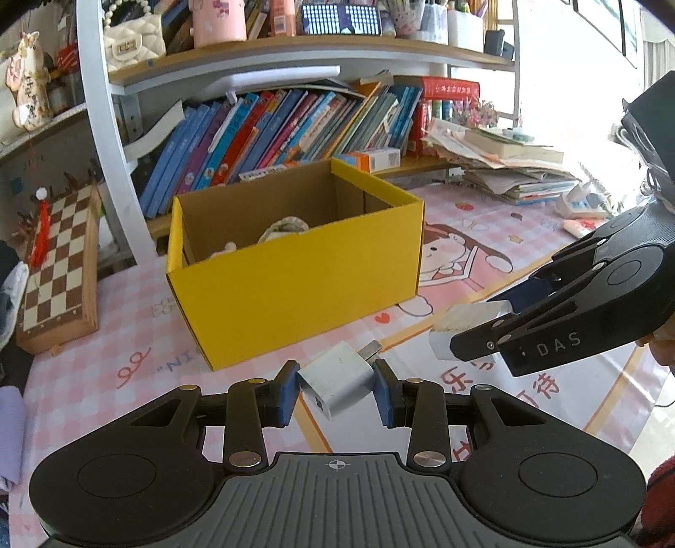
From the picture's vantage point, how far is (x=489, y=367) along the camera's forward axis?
0.874 ft

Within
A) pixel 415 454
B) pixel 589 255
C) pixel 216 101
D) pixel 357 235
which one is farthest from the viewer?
pixel 216 101

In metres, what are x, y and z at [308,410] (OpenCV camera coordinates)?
(-0.025, 0.100, 0.248)

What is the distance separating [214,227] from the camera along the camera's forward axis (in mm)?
412

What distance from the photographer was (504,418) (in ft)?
0.257

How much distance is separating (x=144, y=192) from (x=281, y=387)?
555 millimetres

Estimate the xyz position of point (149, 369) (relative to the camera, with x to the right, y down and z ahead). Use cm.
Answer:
(-20.2, 8.5, 28.6)

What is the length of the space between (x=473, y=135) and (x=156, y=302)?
0.680 metres

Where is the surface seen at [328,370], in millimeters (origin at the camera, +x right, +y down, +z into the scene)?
(-4, 35, 133)

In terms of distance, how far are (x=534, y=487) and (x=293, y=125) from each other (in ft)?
2.054

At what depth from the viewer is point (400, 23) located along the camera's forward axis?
450mm

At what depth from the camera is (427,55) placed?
551 mm

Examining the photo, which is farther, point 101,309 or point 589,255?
point 101,309

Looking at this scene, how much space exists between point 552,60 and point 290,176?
86.1 cm

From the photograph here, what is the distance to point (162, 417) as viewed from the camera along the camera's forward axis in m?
0.079

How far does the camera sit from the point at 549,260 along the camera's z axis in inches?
15.82

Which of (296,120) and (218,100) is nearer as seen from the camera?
(218,100)

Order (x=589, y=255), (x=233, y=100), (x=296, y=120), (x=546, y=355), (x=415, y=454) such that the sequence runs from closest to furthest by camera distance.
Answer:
(x=415, y=454)
(x=546, y=355)
(x=589, y=255)
(x=233, y=100)
(x=296, y=120)

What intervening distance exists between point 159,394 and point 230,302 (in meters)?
0.127

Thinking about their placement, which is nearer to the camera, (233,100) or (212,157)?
(233,100)

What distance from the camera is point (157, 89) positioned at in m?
0.522

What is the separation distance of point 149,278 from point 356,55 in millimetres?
603

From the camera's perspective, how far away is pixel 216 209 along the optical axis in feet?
1.310
